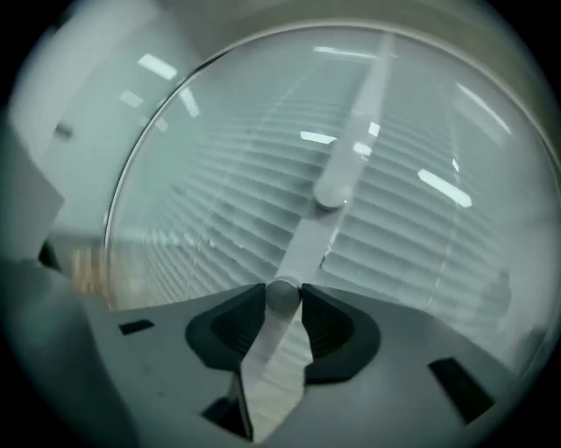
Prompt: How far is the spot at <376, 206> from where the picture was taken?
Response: 13.4 centimeters

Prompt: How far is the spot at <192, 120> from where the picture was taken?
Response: 32.3 centimeters

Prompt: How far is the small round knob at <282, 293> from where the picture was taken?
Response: 10.8 centimeters

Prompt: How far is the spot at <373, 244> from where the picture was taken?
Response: 12.9 centimeters

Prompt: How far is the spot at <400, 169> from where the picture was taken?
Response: 13.1 centimeters

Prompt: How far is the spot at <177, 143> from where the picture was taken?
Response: 31.7 centimeters

